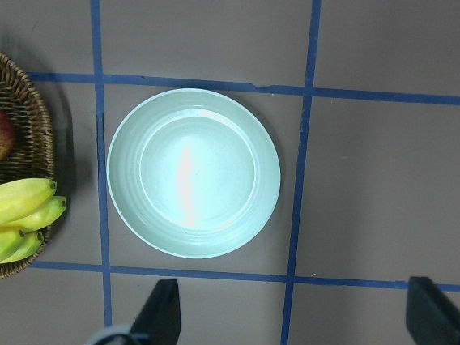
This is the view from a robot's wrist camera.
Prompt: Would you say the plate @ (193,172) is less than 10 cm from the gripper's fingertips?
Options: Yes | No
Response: No

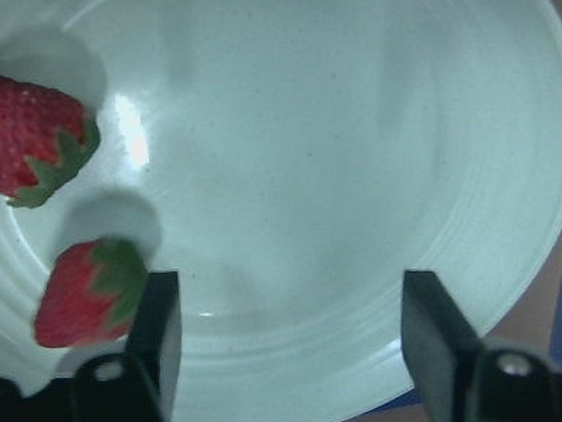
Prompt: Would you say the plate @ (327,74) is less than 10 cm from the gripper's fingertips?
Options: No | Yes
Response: Yes

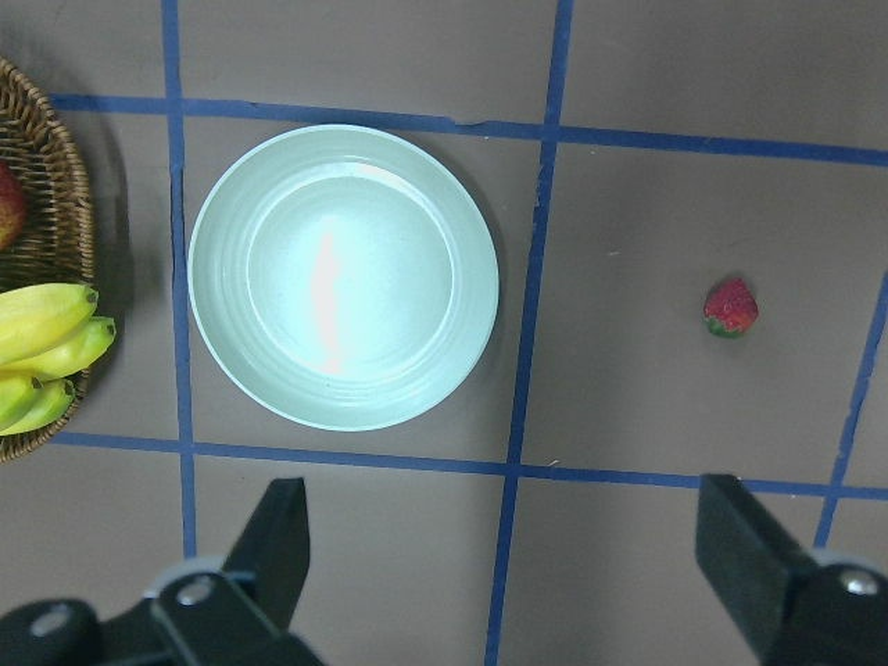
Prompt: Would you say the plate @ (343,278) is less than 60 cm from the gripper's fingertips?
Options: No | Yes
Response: Yes

